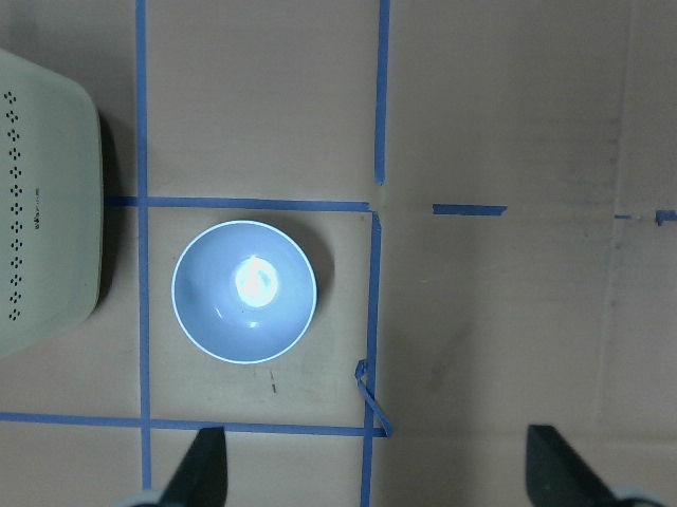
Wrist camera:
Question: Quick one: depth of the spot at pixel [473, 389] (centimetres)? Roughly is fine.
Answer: 51 centimetres

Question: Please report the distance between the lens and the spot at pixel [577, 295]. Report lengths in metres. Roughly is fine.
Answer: 0.50 metres

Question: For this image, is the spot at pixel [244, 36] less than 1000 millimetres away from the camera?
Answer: yes

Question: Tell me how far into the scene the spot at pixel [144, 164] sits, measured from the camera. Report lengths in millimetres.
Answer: 499 millimetres

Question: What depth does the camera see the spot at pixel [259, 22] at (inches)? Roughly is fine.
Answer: 19 inches

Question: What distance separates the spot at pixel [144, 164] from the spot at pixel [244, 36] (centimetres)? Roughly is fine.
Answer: 16 centimetres

